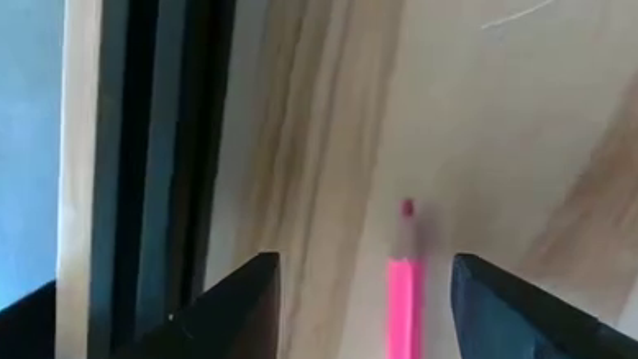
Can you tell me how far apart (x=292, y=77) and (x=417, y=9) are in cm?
3.0

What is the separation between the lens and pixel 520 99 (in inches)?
4.08

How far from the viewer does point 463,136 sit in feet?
0.356

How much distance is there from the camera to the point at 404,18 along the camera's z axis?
0.107m

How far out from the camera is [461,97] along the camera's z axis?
107 mm

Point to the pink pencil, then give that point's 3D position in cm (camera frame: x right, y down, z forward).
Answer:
[401, 356], at (1.9, 4.2, 12.4)

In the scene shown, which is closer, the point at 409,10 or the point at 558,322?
the point at 558,322

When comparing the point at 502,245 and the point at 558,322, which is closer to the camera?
the point at 558,322

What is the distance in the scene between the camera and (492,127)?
0.106 metres

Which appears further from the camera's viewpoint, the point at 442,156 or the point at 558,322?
the point at 442,156

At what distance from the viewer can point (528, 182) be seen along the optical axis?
0.107 meters

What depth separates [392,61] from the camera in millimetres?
109

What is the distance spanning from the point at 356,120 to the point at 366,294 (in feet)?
0.132

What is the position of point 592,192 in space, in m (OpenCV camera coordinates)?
(0.054, 0.003, 0.104)

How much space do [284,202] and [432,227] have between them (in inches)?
1.34

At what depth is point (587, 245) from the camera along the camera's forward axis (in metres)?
0.106

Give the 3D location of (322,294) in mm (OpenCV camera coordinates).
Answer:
(1, 27, 126)

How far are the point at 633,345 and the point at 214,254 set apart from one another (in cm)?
8.6
